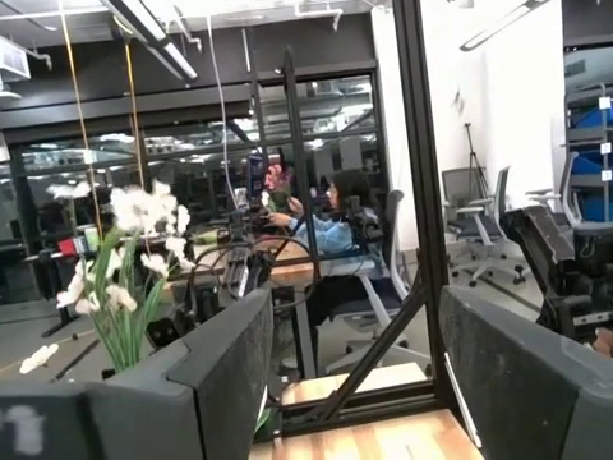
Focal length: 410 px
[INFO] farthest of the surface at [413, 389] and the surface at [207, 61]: surface at [207, 61]
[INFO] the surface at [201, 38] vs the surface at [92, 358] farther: surface at [201, 38]
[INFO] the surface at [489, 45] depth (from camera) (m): 4.08
